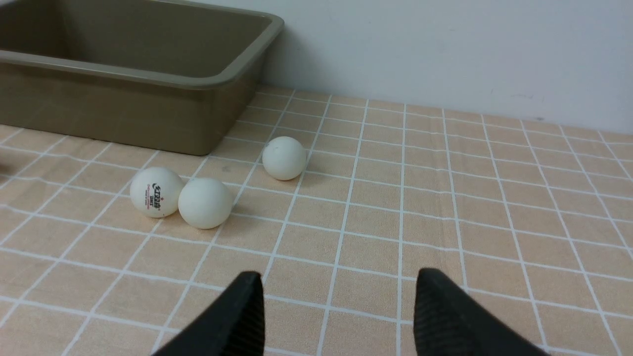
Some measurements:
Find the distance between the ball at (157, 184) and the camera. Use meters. Its depth is about 0.338 meters.
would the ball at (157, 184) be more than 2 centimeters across yep
